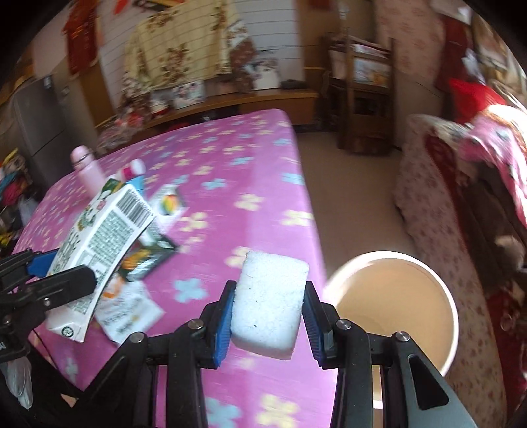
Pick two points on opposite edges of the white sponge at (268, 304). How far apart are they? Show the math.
Actual size ≈ 3.5 cm
Edge pixels: (233, 298), (301, 311)
Size in the image = √((301 − 233)² + (311 − 298)²) = 69 px
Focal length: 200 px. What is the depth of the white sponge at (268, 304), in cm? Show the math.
Depth = focal length × actual size ÷ size in the image = 200 × 3.5 ÷ 69 = 10.1 cm
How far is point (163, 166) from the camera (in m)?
0.46
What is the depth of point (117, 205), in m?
0.10
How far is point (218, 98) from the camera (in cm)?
127.0
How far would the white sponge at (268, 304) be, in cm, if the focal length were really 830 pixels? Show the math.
Depth = focal length × actual size ÷ size in the image = 830 × 3.5 ÷ 69 = 42.1 cm
